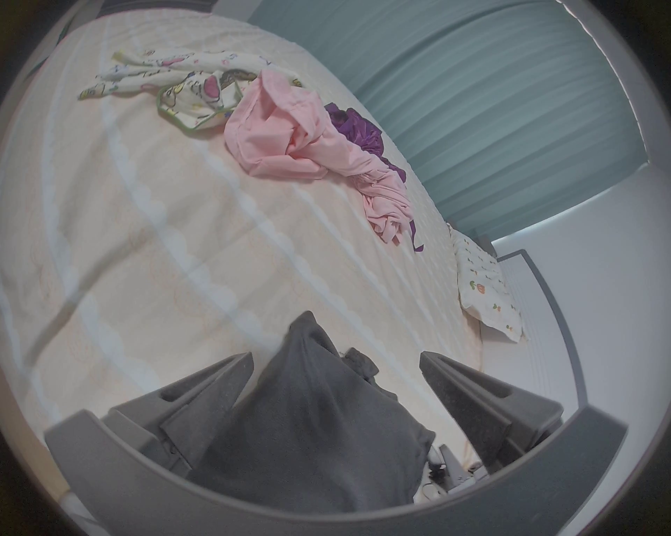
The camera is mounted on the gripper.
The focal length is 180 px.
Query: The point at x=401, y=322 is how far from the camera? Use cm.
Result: approx. 27.6 centimetres
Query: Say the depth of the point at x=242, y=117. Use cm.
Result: approx. 15.1 centimetres
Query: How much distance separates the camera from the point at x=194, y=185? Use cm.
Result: approx. 12.6 centimetres
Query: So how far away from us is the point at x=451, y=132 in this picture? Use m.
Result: approx. 0.966 metres
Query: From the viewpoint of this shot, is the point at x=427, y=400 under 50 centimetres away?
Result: yes
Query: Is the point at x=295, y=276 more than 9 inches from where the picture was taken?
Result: no
